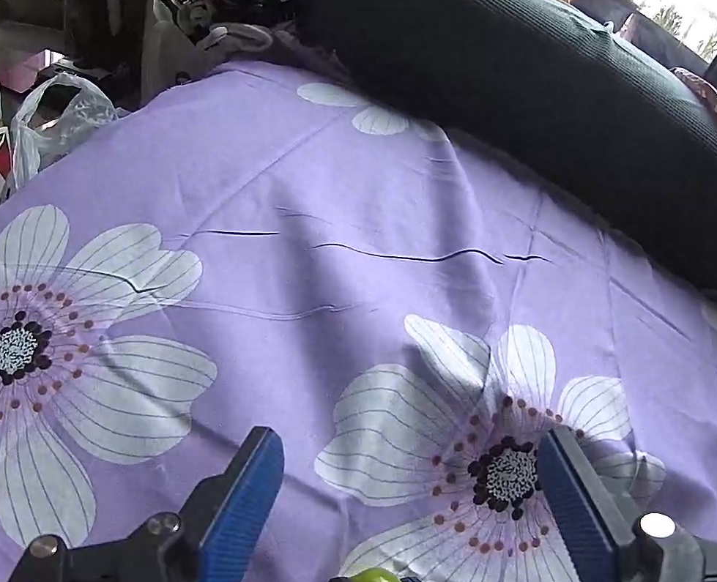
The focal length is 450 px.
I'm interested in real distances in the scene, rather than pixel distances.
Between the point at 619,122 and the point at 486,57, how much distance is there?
17.7 cm

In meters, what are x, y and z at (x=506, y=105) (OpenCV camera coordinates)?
(0.169, -0.225, 0.484)

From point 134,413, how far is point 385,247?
0.213 metres

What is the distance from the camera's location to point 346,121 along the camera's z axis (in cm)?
43.7

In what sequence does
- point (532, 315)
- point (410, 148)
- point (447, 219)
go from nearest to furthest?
point (532, 315) < point (447, 219) < point (410, 148)

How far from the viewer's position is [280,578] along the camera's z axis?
6.34 inches

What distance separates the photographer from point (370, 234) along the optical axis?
0.342m

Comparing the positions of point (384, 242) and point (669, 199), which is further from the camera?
point (669, 199)

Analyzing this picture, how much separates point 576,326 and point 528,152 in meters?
0.256

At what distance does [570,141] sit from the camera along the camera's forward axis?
474 millimetres

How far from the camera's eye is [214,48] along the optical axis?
50.3 centimetres

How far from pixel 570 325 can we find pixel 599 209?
24.1 cm

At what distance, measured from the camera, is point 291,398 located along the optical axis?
233 mm

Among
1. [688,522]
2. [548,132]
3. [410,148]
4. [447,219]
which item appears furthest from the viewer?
[548,132]

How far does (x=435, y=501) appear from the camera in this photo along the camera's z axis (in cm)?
22.2

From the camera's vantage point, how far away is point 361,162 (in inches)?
15.77

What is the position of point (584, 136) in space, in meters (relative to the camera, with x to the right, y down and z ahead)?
(0.263, -0.190, 0.465)

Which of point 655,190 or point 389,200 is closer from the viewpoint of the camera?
point 389,200

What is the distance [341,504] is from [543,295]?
248 millimetres

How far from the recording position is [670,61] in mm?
882

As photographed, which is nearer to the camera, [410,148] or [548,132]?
[410,148]

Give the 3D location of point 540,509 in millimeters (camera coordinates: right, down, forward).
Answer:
(106, 130, 229)

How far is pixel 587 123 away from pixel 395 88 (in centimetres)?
23.6
